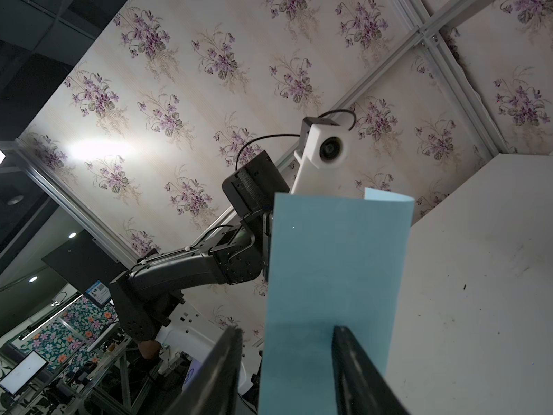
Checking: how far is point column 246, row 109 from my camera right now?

Somewhere near 26.1 inches.

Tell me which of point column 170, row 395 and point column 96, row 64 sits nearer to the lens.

Point column 96, row 64 sits closer.

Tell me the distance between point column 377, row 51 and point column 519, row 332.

I get 25.2 inches.

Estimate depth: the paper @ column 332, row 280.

That's 3.3 inches.

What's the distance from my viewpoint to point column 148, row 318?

I'd estimate 15.4 inches.

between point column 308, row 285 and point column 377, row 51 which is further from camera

I'd go with point column 377, row 51.

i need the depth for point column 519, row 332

13.0 inches, roughly.

